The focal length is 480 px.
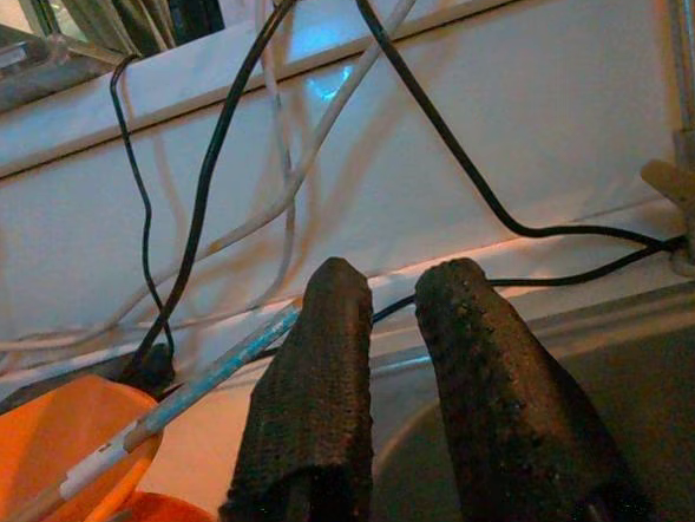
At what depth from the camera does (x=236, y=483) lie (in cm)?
6.0

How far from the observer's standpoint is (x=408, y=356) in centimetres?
29.8

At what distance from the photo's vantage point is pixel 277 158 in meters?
0.345

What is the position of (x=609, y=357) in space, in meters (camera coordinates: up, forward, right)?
(-0.053, 0.260, 0.145)

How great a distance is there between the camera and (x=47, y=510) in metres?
0.164

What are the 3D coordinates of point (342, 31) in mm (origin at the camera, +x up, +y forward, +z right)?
(145, 296, -3)

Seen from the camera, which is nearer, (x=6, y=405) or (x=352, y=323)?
(x=352, y=323)

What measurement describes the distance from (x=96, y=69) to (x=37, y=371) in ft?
0.834

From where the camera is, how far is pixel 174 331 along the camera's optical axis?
0.388 metres

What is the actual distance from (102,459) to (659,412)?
275 mm

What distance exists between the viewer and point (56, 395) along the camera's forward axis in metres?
0.241

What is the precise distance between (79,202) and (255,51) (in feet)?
0.615

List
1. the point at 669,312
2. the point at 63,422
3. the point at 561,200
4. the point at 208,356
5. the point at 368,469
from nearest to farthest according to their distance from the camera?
the point at 368,469 < the point at 63,422 < the point at 669,312 < the point at 561,200 < the point at 208,356

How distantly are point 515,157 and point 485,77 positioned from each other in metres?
0.056

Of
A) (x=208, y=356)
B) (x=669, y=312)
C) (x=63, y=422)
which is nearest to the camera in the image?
(x=63, y=422)

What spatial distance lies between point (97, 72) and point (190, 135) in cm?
7.2

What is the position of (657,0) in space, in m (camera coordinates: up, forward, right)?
(0.158, 0.279, 0.188)

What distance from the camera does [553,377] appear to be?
6.6cm

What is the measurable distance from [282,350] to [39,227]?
1.223 feet

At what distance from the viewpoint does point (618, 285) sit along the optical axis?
30.5 centimetres

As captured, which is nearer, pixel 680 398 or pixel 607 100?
pixel 680 398

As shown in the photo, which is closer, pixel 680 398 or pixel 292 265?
pixel 680 398

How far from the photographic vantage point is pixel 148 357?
14.12 inches
